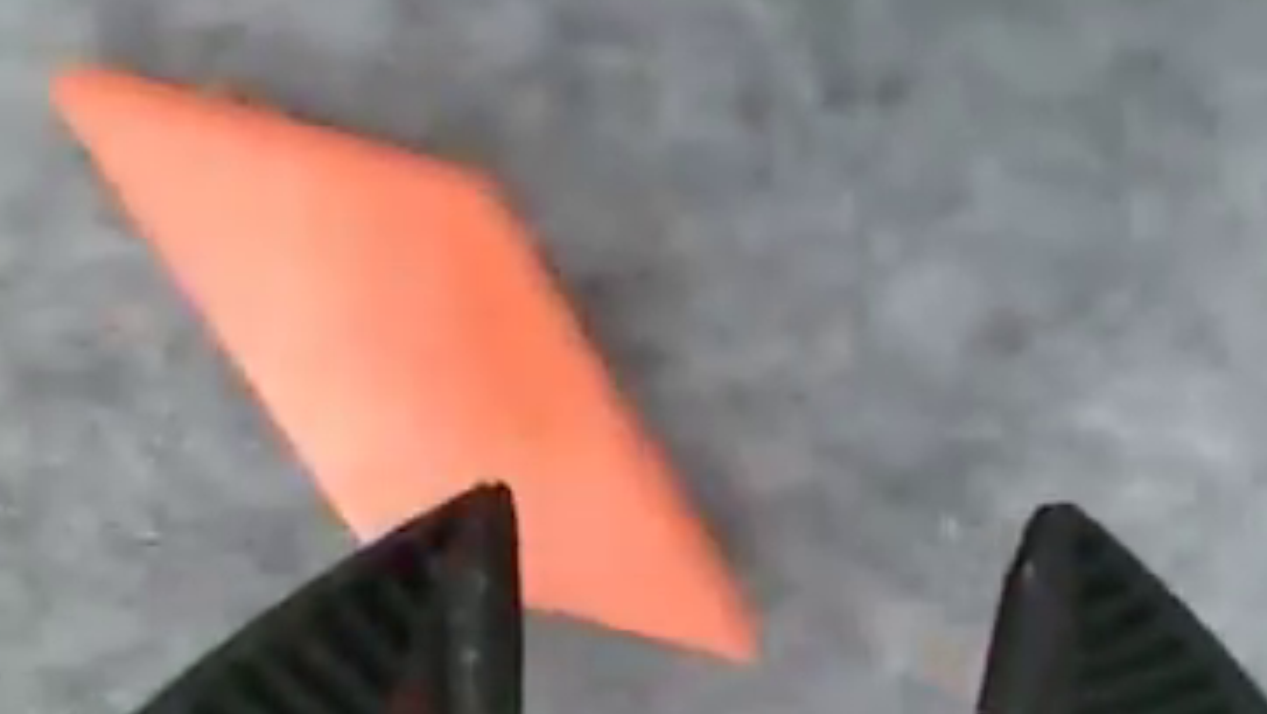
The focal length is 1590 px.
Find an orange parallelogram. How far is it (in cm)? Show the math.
Pixel: (404, 348)
Edges: (291, 446), (548, 270)
Size in pixels = √((548 − 291)² + (446 − 270)²) = 311 px
True size ≈ 2.9 cm
Depth = focal length × true size / size in pixels = 1590 × 2.9 / 311 = 14.8 cm
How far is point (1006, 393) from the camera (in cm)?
14.5
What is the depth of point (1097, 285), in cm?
14.2
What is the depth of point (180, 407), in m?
0.15
